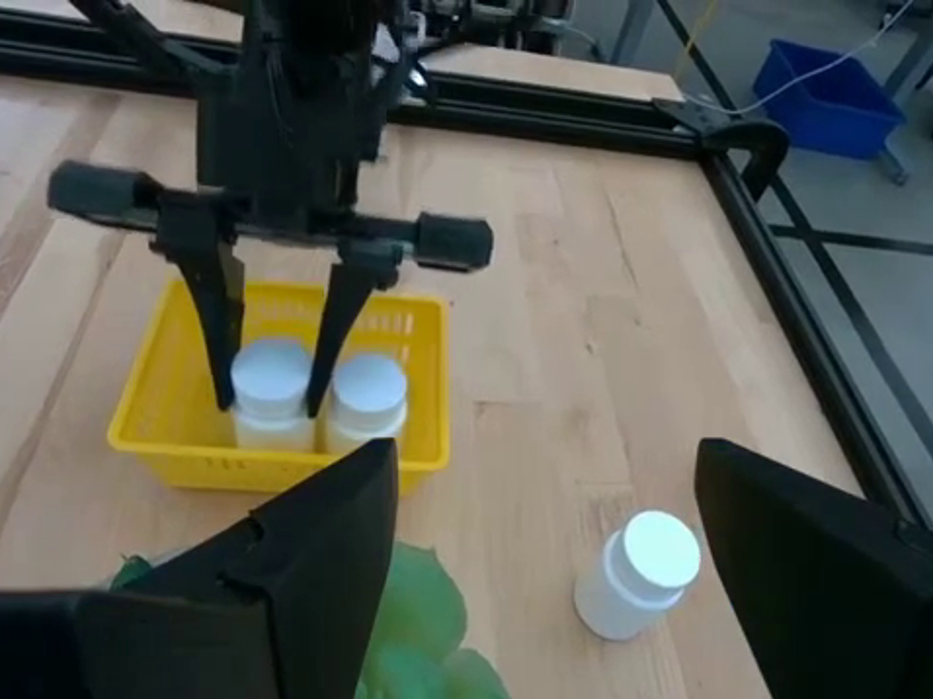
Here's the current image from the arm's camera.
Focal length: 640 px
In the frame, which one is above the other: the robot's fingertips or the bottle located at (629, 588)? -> The robot's fingertips
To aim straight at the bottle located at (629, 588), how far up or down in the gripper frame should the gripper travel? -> 14.1 centimeters down
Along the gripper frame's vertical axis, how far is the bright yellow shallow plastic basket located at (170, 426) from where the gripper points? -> 9.3 centimeters down
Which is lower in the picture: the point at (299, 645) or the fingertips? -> The point at (299, 645)
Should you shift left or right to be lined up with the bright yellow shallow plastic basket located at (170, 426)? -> Left
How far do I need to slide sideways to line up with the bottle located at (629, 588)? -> 5.5 centimeters right
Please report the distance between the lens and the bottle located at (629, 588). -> 28.3 centimeters
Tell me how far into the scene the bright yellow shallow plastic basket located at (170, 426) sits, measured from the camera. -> 32.6 centimeters
